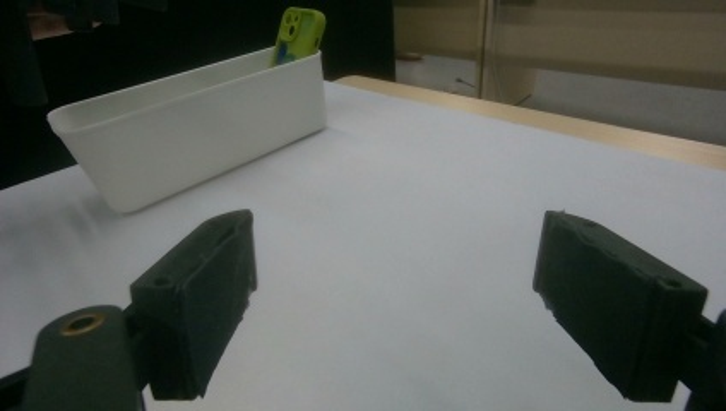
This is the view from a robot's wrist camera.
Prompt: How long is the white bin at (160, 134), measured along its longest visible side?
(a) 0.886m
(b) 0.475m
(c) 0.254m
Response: (c) 0.254m

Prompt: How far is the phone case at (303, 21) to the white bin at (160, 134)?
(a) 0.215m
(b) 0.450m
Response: (a) 0.215m

